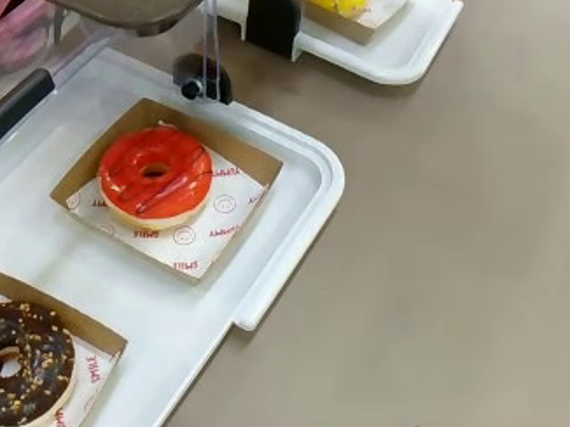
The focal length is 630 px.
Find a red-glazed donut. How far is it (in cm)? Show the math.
Location: (156, 172)
Endpoints: (102, 192), (210, 165)
Apparent size = sqrt((210 - 102)^2 + (192 - 165)^2) = 111 px
Real size ≈ 8.8 cm
Depth = focal length * real size / apparent size = 630 * 8.8 / 111 = 49.9 cm
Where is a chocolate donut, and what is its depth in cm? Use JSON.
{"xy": [23, 335], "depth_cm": 41.8}
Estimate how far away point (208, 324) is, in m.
0.462
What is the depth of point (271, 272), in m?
0.463
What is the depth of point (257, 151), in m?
0.518
